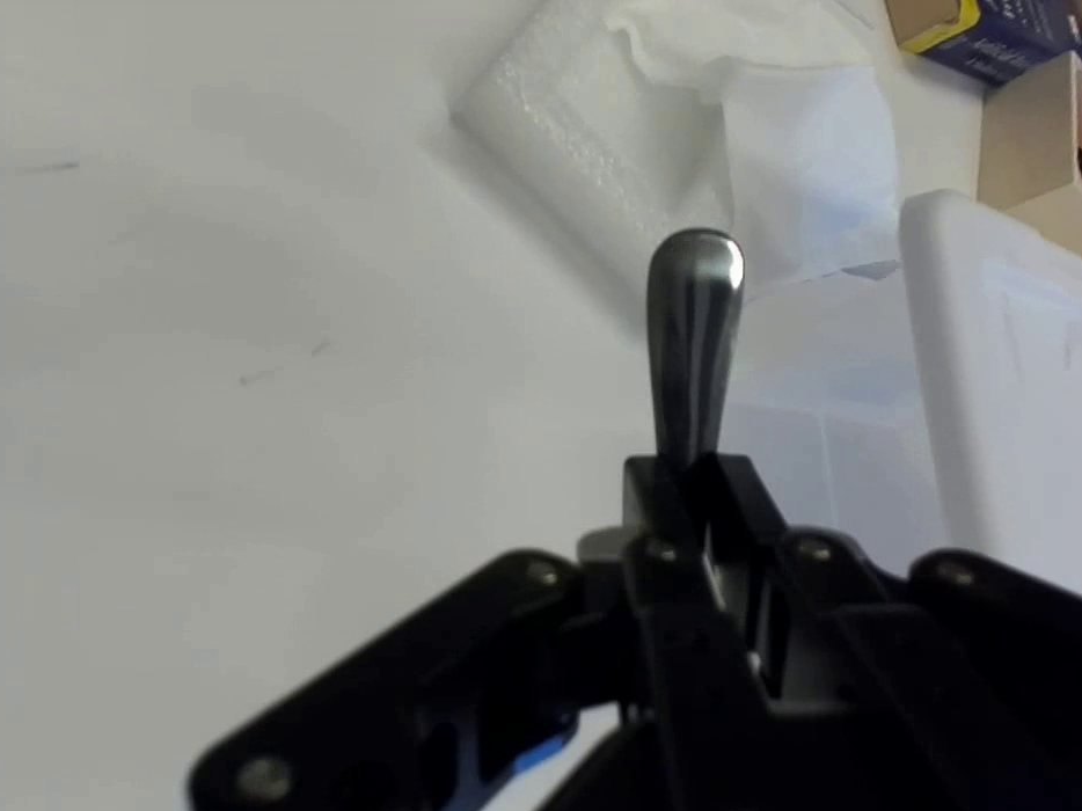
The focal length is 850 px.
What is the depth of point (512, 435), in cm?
30.0
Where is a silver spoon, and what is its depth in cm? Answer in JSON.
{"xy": [695, 336], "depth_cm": 16.6}
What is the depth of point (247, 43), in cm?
26.9
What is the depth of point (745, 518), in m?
0.142
